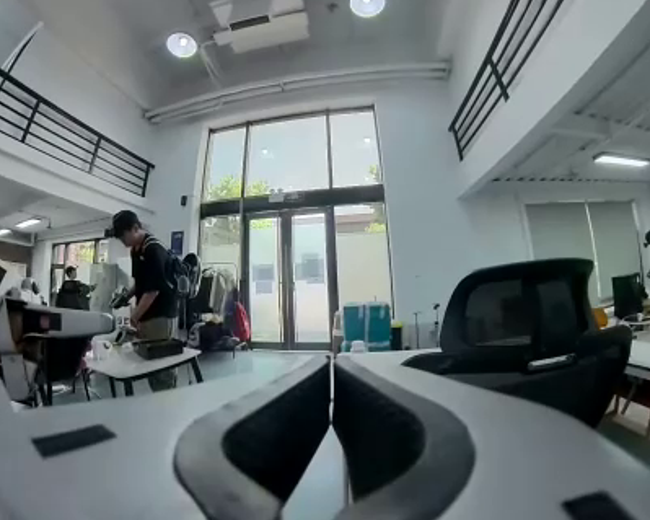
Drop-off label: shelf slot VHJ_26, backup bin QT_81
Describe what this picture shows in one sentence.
A gripper's two dark-lined fingers are in the foreground of a bright, high-ceilinged workspace, where a person in a dark cap and top stands by a low white table on the left and a black office chair sits on the right.
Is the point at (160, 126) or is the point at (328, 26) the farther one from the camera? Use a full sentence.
Out of the point at (160, 126) and the point at (328, 26), the one further from the camera is the point at (160, 126).
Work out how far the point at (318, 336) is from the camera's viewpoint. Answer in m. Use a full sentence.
From the viewpoint of this photo, the point at (318, 336) is 4.04 m away.
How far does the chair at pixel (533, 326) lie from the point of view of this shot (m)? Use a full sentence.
In this image, the depth of the chair at pixel (533, 326) is roughly 0.31 m.
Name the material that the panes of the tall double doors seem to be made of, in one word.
Glass
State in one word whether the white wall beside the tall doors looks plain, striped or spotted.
Plain
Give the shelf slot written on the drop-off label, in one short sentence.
The shelf slot is VHJ_26.
